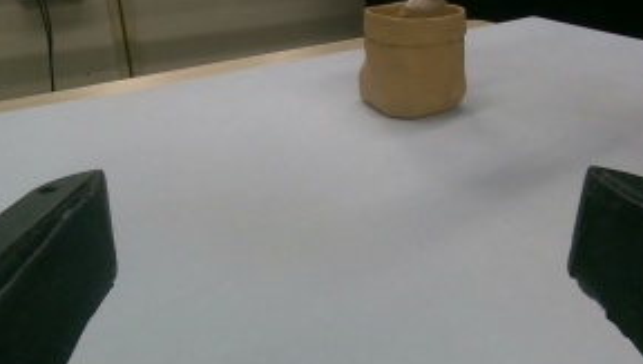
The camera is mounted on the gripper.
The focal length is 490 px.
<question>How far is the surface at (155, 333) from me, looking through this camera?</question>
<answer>Approximately 19.7 cm</answer>
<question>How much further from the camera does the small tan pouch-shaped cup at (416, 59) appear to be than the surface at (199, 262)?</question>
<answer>Approximately 12.1 cm</answer>
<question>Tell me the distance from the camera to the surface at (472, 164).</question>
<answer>Approximately 32.3 cm</answer>
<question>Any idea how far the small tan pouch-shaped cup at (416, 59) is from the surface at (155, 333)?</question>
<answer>Approximately 26.0 cm</answer>
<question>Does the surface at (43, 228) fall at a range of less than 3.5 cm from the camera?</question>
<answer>Nope</answer>
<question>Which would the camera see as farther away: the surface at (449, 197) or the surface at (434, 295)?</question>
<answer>The surface at (449, 197)</answer>
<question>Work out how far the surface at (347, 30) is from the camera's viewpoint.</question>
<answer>Approximately 183.9 cm</answer>
